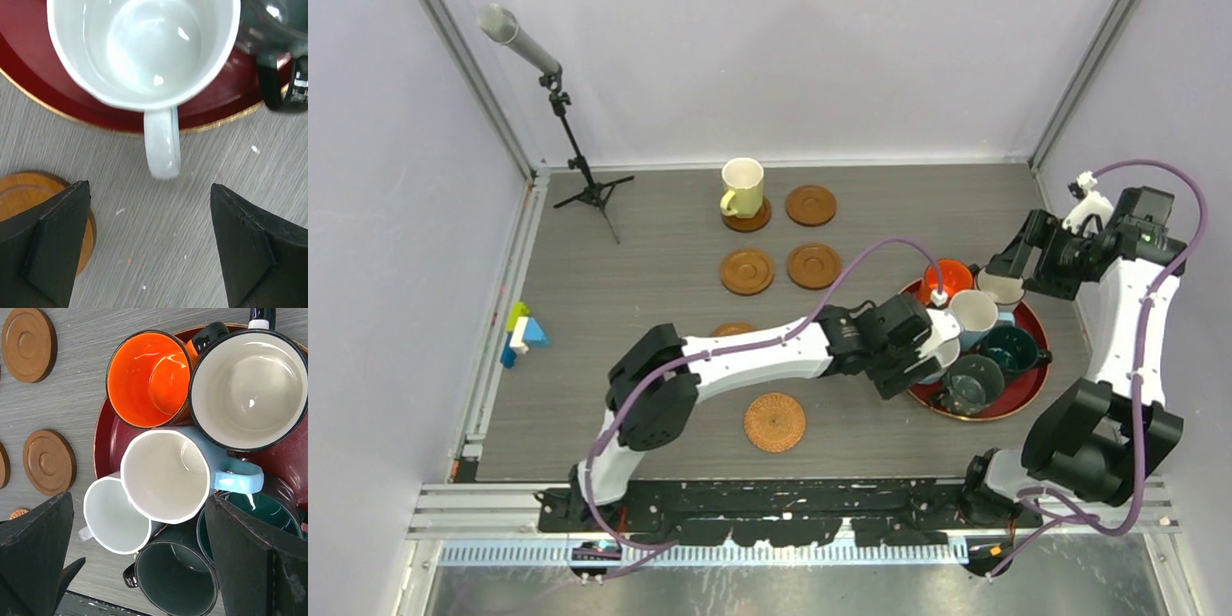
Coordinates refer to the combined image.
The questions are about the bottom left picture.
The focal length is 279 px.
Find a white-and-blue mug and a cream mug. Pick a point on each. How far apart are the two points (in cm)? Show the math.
White-and-blue mug: at (171, 475), depth ≈ 28.8 cm
Cream mug: at (251, 385), depth ≈ 27.9 cm
Gap in the image plane ≈ 12.1 cm
Depth gap = 28.8 - 27.9 = 0.9 cm
Straight-line distance = √(gap in the image plane² + depth gap²) = √(12.1² + 0.9²) = 12.1 cm
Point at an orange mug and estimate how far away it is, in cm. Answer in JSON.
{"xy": [151, 378], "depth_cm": 32.7}
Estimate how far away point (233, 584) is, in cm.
10.3
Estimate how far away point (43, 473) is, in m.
0.460
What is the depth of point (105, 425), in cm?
37.1
